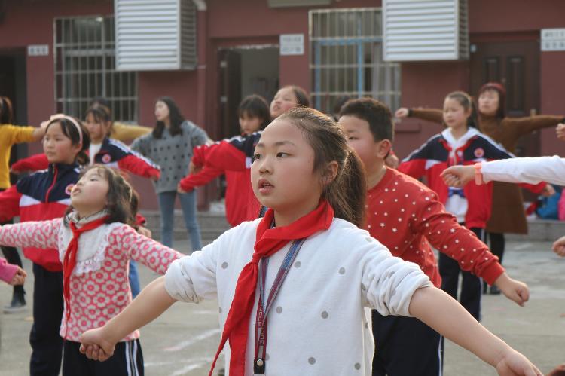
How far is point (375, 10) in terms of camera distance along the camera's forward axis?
12.7 meters

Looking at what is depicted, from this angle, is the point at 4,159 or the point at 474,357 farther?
the point at 4,159

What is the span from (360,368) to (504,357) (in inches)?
18.0

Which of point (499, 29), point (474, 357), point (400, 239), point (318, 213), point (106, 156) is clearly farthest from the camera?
point (499, 29)

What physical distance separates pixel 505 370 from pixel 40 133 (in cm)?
517

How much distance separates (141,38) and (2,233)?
29.1ft

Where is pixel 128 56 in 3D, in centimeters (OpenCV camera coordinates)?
(-212, -181, 1315)

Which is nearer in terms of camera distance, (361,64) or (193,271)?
(193,271)

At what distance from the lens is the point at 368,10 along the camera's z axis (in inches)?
500

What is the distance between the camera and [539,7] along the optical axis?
1186 centimetres

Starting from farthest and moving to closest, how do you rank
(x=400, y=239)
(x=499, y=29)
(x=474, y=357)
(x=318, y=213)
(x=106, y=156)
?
1. (x=499, y=29)
2. (x=106, y=156)
3. (x=474, y=357)
4. (x=400, y=239)
5. (x=318, y=213)

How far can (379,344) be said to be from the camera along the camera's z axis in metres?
4.03

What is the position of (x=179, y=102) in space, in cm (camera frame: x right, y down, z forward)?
(-146, -122, 1354)

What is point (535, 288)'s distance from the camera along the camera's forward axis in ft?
28.2

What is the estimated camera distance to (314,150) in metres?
2.69

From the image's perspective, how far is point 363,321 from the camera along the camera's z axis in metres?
2.64

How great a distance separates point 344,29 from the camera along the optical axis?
12.8 meters

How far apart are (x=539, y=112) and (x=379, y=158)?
28.2 ft

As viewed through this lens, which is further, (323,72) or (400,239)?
(323,72)

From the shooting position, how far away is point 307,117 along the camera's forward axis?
8.95 feet

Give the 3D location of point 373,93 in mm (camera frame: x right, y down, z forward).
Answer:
(1220, -1276, 12828)

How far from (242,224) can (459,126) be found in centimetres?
467

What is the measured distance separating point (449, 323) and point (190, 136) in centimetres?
833
